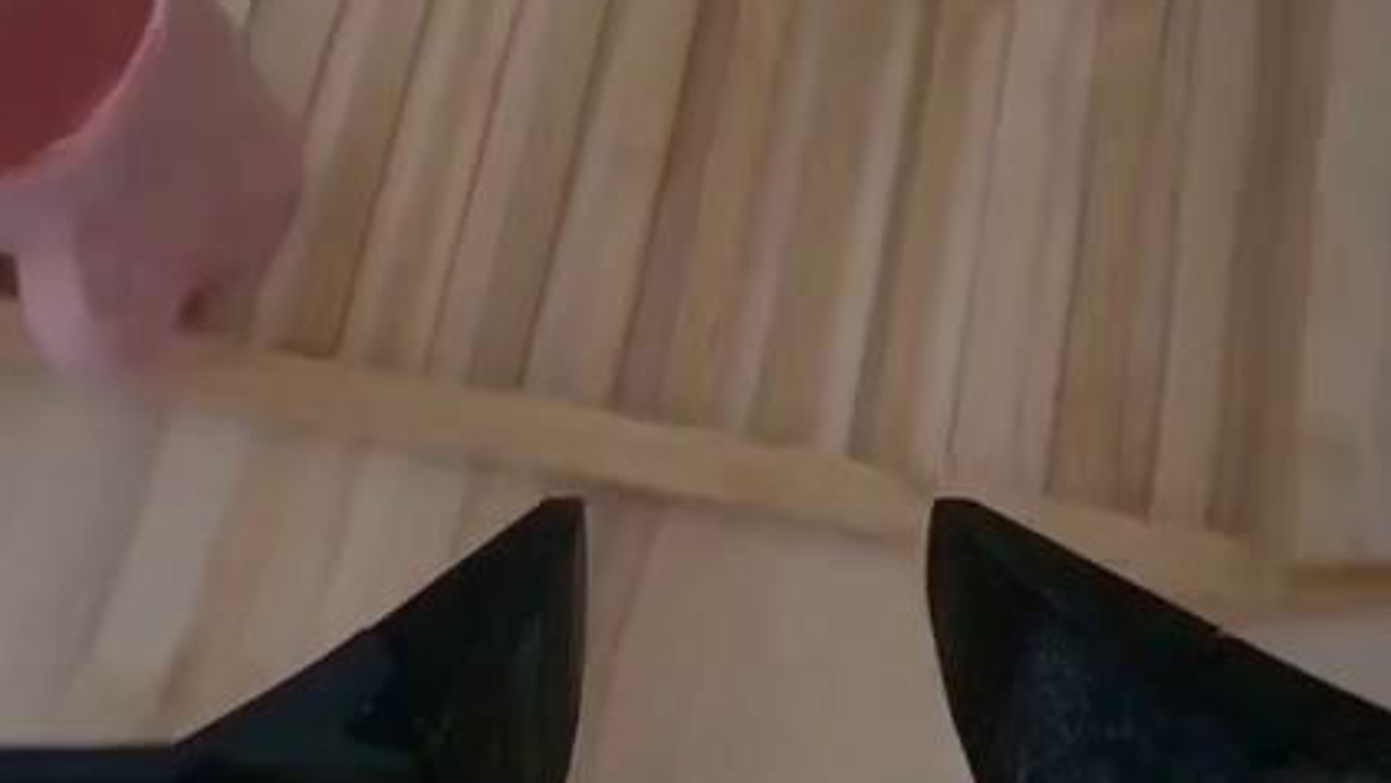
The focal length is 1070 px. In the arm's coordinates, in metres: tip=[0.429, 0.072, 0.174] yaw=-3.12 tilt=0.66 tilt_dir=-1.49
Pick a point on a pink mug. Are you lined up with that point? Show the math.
Pink mug: pixel (1, 80)
Spot straight below the gripper: (749, 656)
Offset right in the picture ≈ -0.182 m
Offset up in the picture ≈ 0.133 m
Picture right, in the arm's axes = (cos(yaw), sin(yaw)) = (cos(-3.12), sin(-3.12)) = (-1.000, -0.022)
Picture up, in the arm's axes = (-sin(yaw), cos(yaw)) = (0.022, -1.000)
Move = offset right × picture right + offset up × picture up = -0.182 × (-1.000, -0.022) + 0.133 × (0.022, -1.000) = (0.185, -0.129) m
Goal = tip + move = (0.429, 0.072) + (0.185, -0.129) = (0.614, -0.057) m
Length of the move = √(0.185² + (-0.129)²) = 0.226 m
Lined up (within 0.02 m)? 0.226 ≥ 0.02, so no
